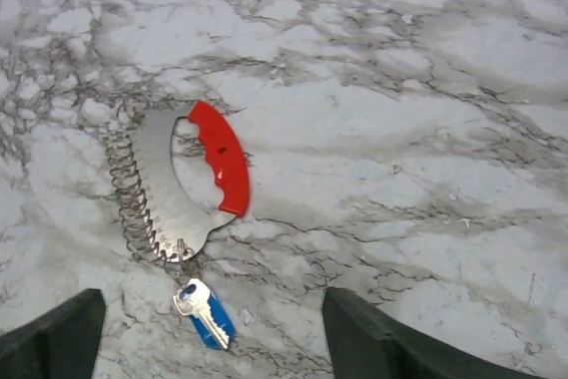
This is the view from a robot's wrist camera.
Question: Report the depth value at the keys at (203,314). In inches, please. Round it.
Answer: About 11 in.

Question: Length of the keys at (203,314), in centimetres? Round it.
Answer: About 5 cm.

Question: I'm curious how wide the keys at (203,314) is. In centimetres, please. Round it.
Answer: About 2 cm.

